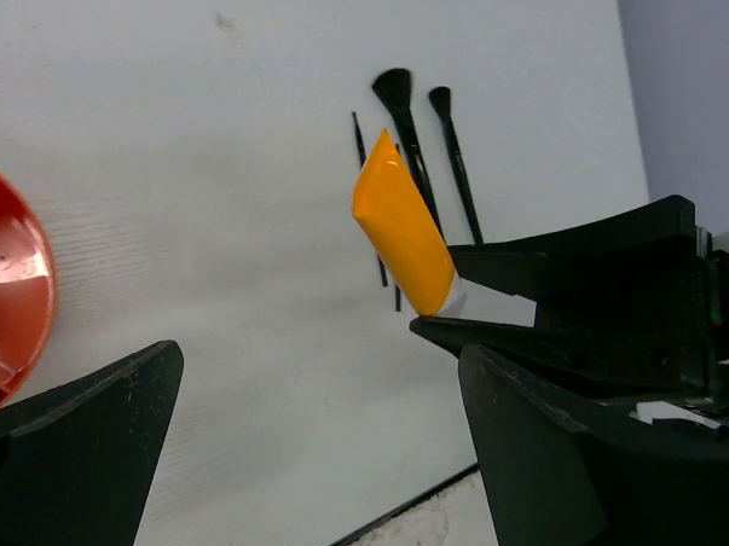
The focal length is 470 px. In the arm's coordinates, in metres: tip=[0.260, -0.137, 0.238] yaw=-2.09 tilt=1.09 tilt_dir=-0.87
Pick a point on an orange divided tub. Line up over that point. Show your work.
Orange divided tub: pixel (5, 265)
Going straight down, the gripper lands at: (164, 347)
Error right in the image ≈ -0.095 m
Error up in the image ≈ 0.047 m
Image right, in the arm's axes = (cos(yaw), sin(yaw)) = (cos(-2.09), sin(-2.09)) = (-0.496, -0.868)
Image up, in the arm's axes = (-sin(yaw), cos(yaw)) = (0.868, -0.496)
Move = error right × image right + error up × image up = -0.095 × (-0.496, -0.868) + 0.047 × (0.868, -0.496) = (0.088, 0.059) m
Target = tip + move = (0.260, -0.137) + (0.088, 0.059) = (0.348, -0.078) m
Distance to move = √(0.088² + 0.059²) = 0.106 m
Lined up before the move (within 0.02 m)? 0.106 ≥ 0.02, so no
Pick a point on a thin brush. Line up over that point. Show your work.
Thin brush: pixel (440, 97)
Going straight down, the gripper lands at: (164, 347)
Error right in the image ≈ 0.253 m
Error up in the image ≈ 0.251 m
Image right, in the arm's axes = (cos(yaw), sin(yaw)) = (cos(-2.09), sin(-2.09)) = (-0.496, -0.868)
Image up, in the arm's axes = (-sin(yaw), cos(yaw)) = (0.868, -0.496)
Move = error right × image right + error up × image up = 0.253 × (-0.496, -0.868) + 0.251 × (0.868, -0.496) = (0.092, -0.344) m
Target = tip + move = (0.260, -0.137) + (0.092, -0.344) = (0.352, -0.481) m
Distance to move = √(0.092² + (-0.344)²) = 0.356 m
Lined up before the move (within 0.02 m)? 0.356 ≥ 0.02, so no
